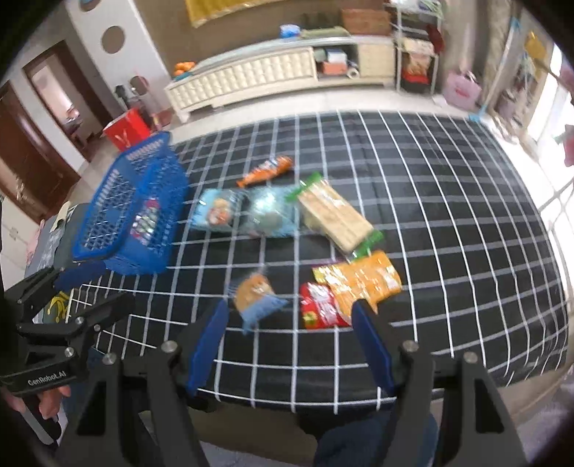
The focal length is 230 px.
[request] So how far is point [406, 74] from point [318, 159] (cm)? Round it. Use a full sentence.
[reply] A string stretched from point [406, 74] to point [318, 159] would measure 139 centimetres.
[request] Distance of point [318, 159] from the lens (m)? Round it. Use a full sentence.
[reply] Point [318, 159] sits 0.38 metres from the camera.
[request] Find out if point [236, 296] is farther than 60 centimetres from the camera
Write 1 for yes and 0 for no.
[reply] 0
